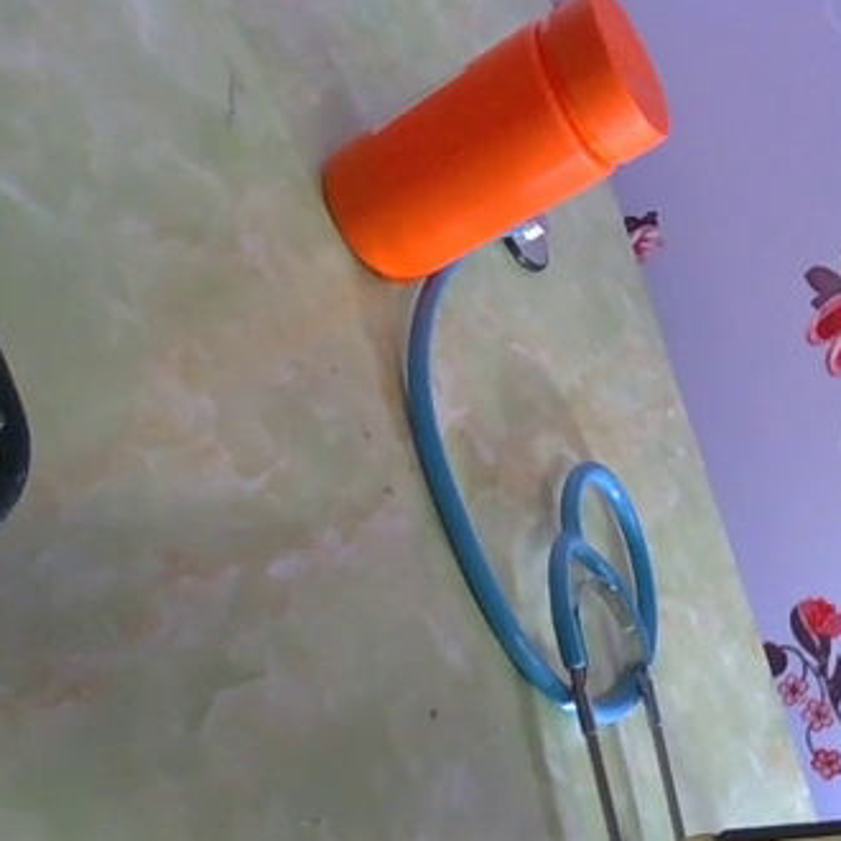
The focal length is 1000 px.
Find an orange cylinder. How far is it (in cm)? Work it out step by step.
Location: (564, 103)
Opposite edges: (455, 79), (538, 213)
Size in pixels = √((538 - 455)² + (213 - 79)²) = 158 px
True size ≈ 4.9 cm
Depth = focal length × true size / size in pixels = 1000 × 4.9 / 158 = 31.0 cm
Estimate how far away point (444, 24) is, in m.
0.491
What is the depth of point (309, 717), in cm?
25.7
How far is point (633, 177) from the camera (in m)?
0.705
